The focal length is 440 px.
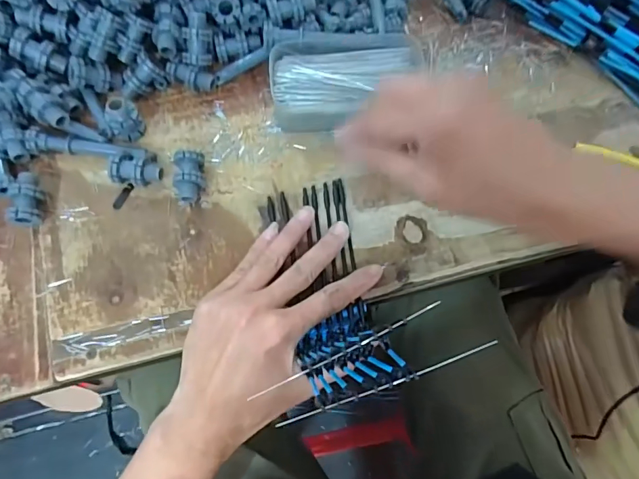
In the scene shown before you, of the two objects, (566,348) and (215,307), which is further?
(566,348)

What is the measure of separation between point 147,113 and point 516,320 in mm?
922

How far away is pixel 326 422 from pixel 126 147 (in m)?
0.842

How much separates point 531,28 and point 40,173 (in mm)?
438

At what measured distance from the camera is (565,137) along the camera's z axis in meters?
0.374

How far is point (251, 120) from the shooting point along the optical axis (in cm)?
36.4

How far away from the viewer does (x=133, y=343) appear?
1.018ft

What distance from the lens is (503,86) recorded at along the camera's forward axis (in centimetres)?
38.5

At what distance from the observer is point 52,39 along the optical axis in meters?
0.348

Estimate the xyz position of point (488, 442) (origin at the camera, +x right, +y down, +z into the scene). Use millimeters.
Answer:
(151, 182, 399)

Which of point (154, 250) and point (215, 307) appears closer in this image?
point (215, 307)

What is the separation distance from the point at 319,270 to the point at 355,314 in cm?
4.2

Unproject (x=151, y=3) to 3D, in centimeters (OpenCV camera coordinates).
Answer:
(-13.5, -19.0, 34.9)

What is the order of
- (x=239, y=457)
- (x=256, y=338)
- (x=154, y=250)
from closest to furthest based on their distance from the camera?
(x=256, y=338) → (x=154, y=250) → (x=239, y=457)

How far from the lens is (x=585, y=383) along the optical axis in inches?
33.64

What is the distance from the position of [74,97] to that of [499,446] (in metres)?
0.466

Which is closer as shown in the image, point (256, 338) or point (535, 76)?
point (256, 338)

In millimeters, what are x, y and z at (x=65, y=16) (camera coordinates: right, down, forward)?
(-199, -175, 340)

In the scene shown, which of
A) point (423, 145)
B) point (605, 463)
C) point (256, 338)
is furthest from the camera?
point (605, 463)

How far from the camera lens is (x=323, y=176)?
35.5 cm

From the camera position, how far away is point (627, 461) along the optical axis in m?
0.781

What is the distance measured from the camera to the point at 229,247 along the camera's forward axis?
13.05 inches

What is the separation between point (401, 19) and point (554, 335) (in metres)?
0.772
